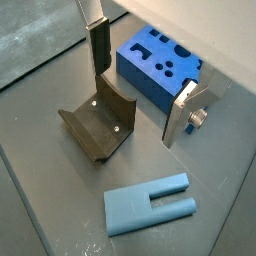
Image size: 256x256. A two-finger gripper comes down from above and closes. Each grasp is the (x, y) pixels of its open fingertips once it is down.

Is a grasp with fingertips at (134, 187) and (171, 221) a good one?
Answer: No

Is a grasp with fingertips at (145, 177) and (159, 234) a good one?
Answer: Yes

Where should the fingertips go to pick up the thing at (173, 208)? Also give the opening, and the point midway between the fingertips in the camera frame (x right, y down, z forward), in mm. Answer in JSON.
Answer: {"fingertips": [[143, 178], [154, 235]], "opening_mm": 74, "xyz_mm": [41, 101, 272]}

